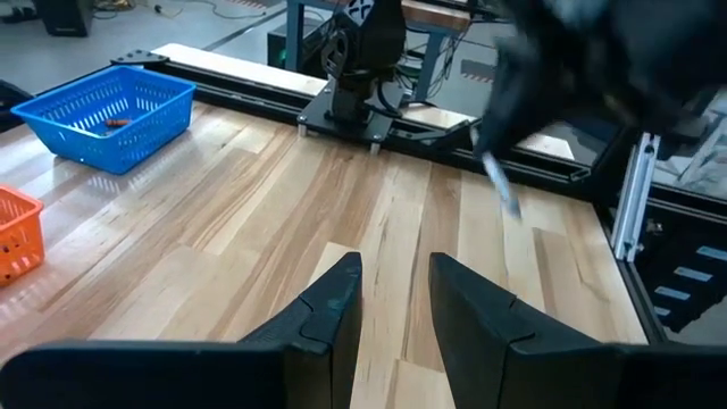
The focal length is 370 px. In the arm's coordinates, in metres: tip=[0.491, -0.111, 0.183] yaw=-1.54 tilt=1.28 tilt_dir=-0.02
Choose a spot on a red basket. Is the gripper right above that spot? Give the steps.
Red basket: pixel (21, 236)
Going straight down, the gripper lands: below the image
Gap right in the image ≈ -0.254 m
Gap up in the image ≈ 0.131 m
Image right, in the arm's axes = (cos(yaw), sin(yaw)) = (cos(-1.54), sin(-1.54)) = (0.031, -1.000)
Image up, in the arm's axes = (-sin(yaw), cos(yaw)) = (1.000, 0.031)
Move = gap right * image right + gap up * image up = -0.254 * (0.031, -1.000) + 0.131 * (1.000, 0.031) = (0.123, 0.258) m
Goal = tip + move = (0.491, -0.111) + (0.123, 0.258) = (0.614, 0.147) m
Length of the move = sqrt(0.123^2 + 0.258^2) = 0.286 m
Lined up (within 0.02 m)? 0.286 >= 0.02, so no
